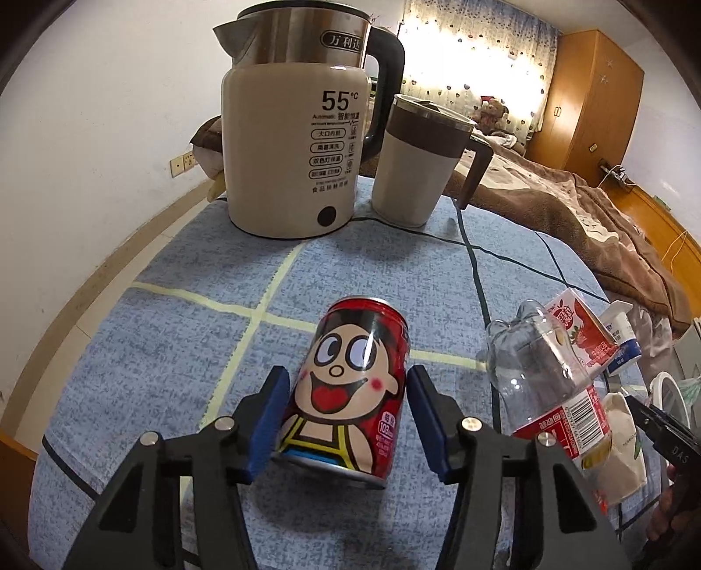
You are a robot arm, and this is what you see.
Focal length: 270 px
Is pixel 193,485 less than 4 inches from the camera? yep
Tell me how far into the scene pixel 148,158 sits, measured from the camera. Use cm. 77.1
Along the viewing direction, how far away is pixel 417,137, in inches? 8.1
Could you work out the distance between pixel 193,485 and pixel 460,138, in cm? 29.3
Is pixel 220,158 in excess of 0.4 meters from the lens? yep
